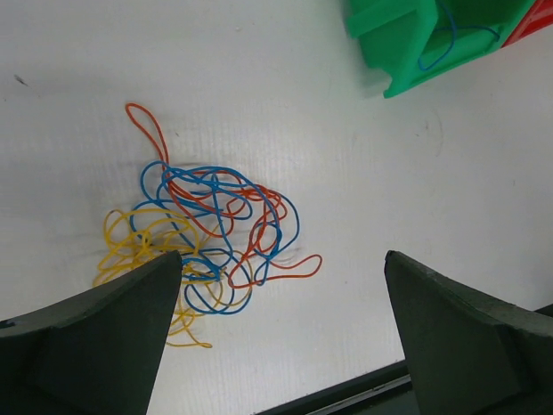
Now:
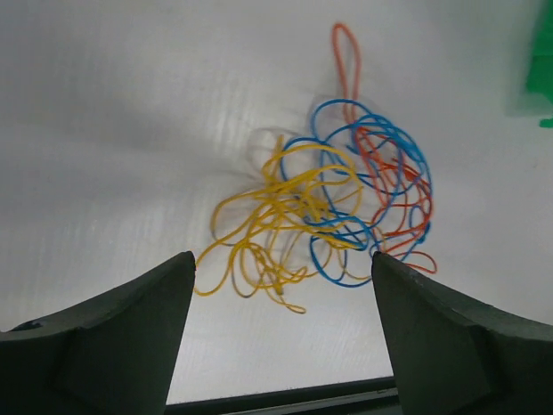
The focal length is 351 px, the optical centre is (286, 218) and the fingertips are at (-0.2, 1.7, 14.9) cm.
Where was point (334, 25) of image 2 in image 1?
[125, 105]
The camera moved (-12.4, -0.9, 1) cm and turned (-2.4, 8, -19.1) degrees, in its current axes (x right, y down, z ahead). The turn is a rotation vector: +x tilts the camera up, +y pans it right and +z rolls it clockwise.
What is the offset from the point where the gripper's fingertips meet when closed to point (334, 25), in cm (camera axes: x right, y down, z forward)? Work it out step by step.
In image 1: (125, 105)
Lens distortion: small
Corrected for the turn = (125, 105) rotated by (2.4, -8, 19.1) degrees = (113, 21)
Disparity in x = 113 - 334 = -221 px
Pixels from centre = 113 - 286 = -173 px
Depth = (focal length * move right - pixels from centre * move ahead) / disparity = (351 * (-12.4) - (-173) * 1) / (-221) = (-4352.4 - (-173)) / (-221) = -4179.4 / (-221) = 18.9 cm
Right of the camera = (x - centre x) * depth / focal length = (334 - 286) * 18.9 / 351 = 2.6 cm
Down from the camera = (y - centre y) * depth / focal length = (25 - 218) * 18.9 / 351 = -10.4 cm
Offset = (right, down, depth) - fingertips = (2.6, -10.4, 18.9) - (-0.2, 1.7, 14.9) = (2.8, -12.1, 4.0) cm
If I closed now, would that point be between the fingertips? no
